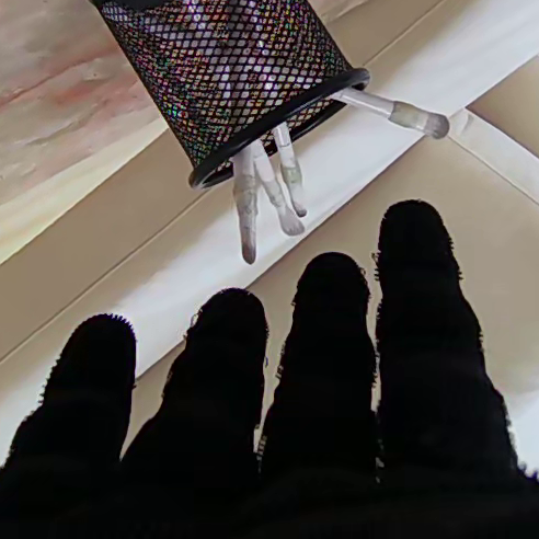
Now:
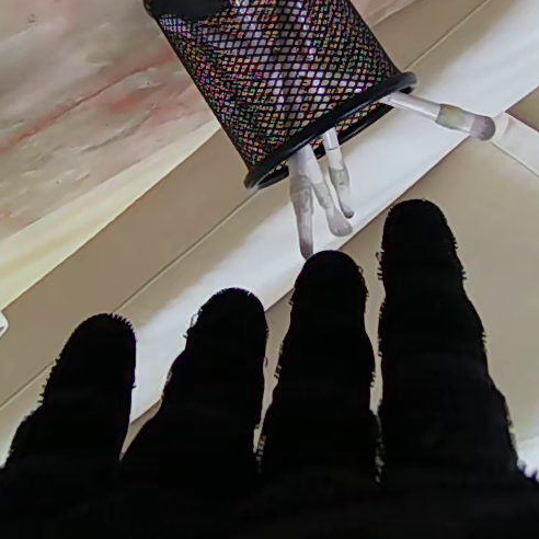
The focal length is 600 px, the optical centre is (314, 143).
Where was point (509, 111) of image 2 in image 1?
[468, 107]
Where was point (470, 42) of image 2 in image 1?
[431, 37]
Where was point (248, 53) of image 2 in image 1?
[193, 45]
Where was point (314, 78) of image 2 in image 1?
[262, 73]
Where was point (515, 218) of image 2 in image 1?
[473, 215]
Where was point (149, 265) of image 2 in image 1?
[98, 263]
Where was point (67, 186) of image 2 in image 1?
[11, 181]
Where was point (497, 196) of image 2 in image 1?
[456, 193]
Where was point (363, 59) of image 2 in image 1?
[313, 54]
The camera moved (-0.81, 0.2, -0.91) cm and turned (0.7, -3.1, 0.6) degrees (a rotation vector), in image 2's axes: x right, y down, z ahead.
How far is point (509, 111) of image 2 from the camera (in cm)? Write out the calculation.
Match in image 1: (468, 107)
Lens distortion: small
Without the rotation = (468, 107) rotated by (-0.7, 3.1, -0.6) degrees = (503, 112)
Shift in x = 503 - 509 = -6 px, too small to triangulate
Depth by eye ~ 56.6 cm
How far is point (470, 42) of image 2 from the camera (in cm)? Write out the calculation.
Match in image 1: (431, 37)
Lens distortion: small
Without the rotation = (431, 37) rotated by (-0.7, 3.1, -0.6) degrees = (464, 42)
Shift in x = 464 - 470 = -6 px, too small to triangulate
Depth by eye ~ 55.9 cm
